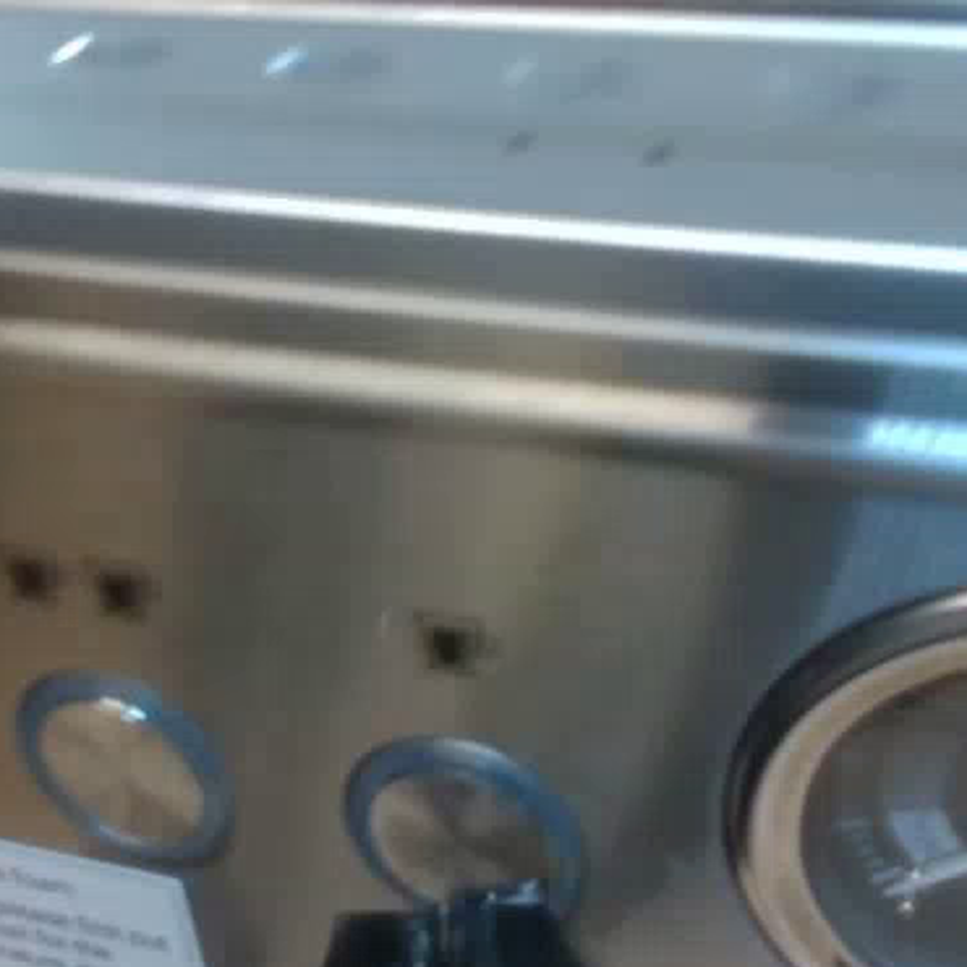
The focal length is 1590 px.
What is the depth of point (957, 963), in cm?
11.7
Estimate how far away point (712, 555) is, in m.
0.102
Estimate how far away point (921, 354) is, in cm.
8.9
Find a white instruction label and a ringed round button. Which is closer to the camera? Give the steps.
White instruction label: pixel (84, 939), depth ~ 15.1 cm
Ringed round button: pixel (445, 816), depth ~ 12.4 cm
Compare the depths: 12.4 < 15.1
Answer: ringed round button
